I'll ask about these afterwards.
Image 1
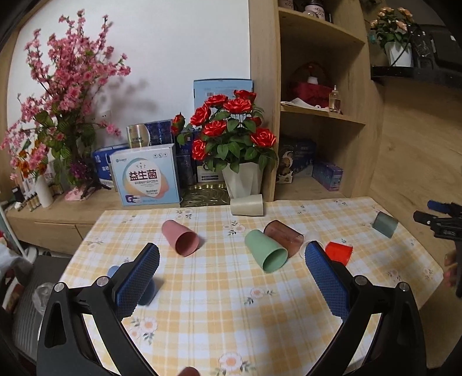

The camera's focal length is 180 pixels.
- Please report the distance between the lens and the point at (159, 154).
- Around 62.0 cm.
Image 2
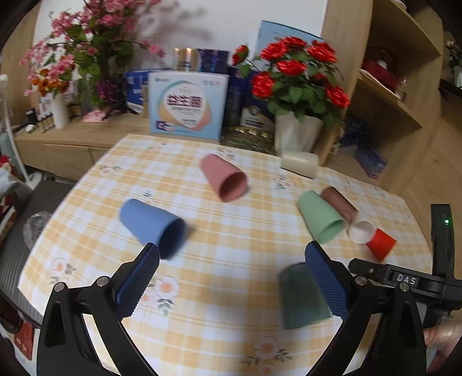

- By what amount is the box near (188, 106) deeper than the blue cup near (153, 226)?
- Around 32.8 cm.
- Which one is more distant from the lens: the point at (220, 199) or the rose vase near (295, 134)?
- The rose vase near (295, 134).
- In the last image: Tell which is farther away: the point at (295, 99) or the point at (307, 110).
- The point at (307, 110).
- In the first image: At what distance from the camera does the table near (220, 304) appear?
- Around 30.6 cm.
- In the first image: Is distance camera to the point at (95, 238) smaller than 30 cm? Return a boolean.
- False
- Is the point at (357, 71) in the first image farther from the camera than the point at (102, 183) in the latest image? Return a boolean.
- True
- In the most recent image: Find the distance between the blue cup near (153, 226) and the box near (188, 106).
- Around 46.2 cm.
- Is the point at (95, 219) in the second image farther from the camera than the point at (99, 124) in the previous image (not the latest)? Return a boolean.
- False
